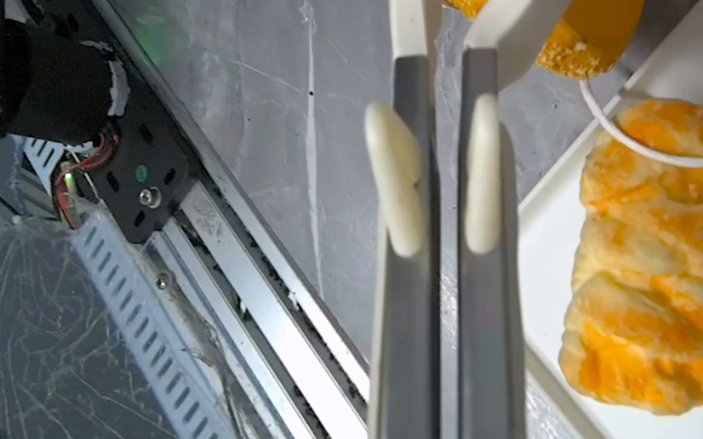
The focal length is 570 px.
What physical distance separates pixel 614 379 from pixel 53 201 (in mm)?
411

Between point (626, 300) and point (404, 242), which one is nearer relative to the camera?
point (404, 242)

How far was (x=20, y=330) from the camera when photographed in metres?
0.468

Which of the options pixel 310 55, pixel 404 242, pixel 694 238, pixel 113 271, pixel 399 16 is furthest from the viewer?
pixel 113 271

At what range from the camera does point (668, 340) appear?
0.187 metres

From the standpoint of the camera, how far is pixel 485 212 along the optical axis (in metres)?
0.083

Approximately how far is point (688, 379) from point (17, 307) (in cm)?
46.1

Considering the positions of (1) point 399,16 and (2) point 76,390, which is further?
(2) point 76,390

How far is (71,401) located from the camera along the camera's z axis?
17.00 inches

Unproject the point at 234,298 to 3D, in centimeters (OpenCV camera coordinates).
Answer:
(-6.7, 4.5, 36.7)

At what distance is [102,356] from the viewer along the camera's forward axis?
41.7 cm

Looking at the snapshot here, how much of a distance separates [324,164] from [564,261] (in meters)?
0.147

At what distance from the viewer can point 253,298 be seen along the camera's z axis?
35.4 cm

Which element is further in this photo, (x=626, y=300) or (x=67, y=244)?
(x=67, y=244)

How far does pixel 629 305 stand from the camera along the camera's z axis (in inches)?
7.62

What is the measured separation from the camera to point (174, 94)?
40.5 cm

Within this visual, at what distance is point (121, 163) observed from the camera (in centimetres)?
41.1

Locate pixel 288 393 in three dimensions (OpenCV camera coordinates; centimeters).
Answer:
(-3.2, 9.4, 33.8)

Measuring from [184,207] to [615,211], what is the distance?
277mm

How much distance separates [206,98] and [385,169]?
323 millimetres

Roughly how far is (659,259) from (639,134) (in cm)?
4.4

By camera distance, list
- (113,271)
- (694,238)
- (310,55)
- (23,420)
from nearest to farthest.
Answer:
(694,238)
(310,55)
(113,271)
(23,420)

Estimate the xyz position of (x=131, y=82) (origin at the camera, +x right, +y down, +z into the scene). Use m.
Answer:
(-0.144, -0.087, 0.419)
